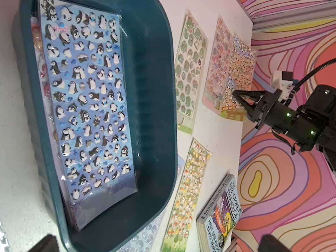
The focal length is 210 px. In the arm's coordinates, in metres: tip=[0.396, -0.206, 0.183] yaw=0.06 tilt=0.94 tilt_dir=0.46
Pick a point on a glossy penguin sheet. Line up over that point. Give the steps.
Glossy penguin sheet: at (84, 104)
Where the gripper would land: (52, 189)
Error right in the image: about 0.067 m
Error up in the image: about 0.059 m
Image right, in the arm's axes = (cos(yaw), sin(yaw)) = (cos(0.06), sin(0.06)) = (0.998, 0.060)
Image up, in the arm's axes = (-sin(yaw), cos(yaw)) = (-0.060, 0.998)
Move = error right * image right + error up * image up = 0.067 * (0.998, 0.060) + 0.059 * (-0.060, 0.998) = (0.063, 0.063) m
New position = tip + move = (0.396, -0.206) + (0.063, 0.063) = (0.459, -0.143) m
Distance to move = sqrt(0.063^2 + 0.063^2) = 0.089 m
Already lined up (within 0.02 m)? 0.089 >= 0.02, so no
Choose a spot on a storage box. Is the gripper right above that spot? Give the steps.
Storage box: at (148, 93)
Where the gripper would land: (52, 189)
Error right in the image: about 0.148 m
Error up in the image: about 0.071 m
Image right, in the arm's axes = (cos(yaw), sin(yaw)) = (cos(0.06), sin(0.06)) = (0.998, 0.060)
Image up, in the arm's axes = (-sin(yaw), cos(yaw)) = (-0.060, 0.998)
Move = error right * image right + error up * image up = 0.148 * (0.998, 0.060) + 0.071 * (-0.060, 0.998) = (0.143, 0.080) m
New position = tip + move = (0.396, -0.206) + (0.143, 0.080) = (0.539, -0.126) m
Distance to move = sqrt(0.143^2 + 0.080^2) = 0.164 m
Lined up (within 0.02 m)? 0.164 >= 0.02, so no
